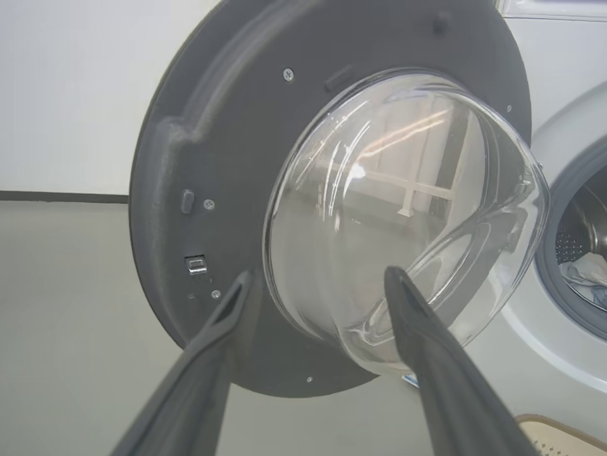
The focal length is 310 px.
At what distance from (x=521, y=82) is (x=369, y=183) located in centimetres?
22.7

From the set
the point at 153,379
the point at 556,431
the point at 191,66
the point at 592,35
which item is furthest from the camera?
the point at 153,379

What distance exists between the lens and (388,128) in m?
0.234

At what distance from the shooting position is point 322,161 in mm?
229

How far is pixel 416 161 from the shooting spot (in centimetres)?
24.3

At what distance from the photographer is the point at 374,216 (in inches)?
9.48

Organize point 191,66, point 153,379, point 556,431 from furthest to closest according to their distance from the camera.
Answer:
point 153,379
point 556,431
point 191,66

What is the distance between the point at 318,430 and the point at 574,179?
602mm

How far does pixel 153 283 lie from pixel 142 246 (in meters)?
0.027

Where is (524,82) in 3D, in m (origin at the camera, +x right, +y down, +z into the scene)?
(0.236, -0.156, 0.301)

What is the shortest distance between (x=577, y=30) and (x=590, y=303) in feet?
1.402

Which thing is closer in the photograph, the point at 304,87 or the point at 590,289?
the point at 304,87

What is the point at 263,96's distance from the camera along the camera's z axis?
20.0cm

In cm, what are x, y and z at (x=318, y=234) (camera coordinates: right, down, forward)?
(1.2, 0.5, 23.6)

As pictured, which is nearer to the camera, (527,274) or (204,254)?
(204,254)

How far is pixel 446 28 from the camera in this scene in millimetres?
237

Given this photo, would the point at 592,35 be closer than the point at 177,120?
No

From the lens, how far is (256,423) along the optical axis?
0.604 m

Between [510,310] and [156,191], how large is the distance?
54.7 cm

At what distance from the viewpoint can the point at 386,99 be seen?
0.748 ft

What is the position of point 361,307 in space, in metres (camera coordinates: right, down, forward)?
(0.047, 0.064, 0.249)

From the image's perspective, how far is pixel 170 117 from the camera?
0.189 metres

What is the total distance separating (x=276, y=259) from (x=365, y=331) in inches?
3.53
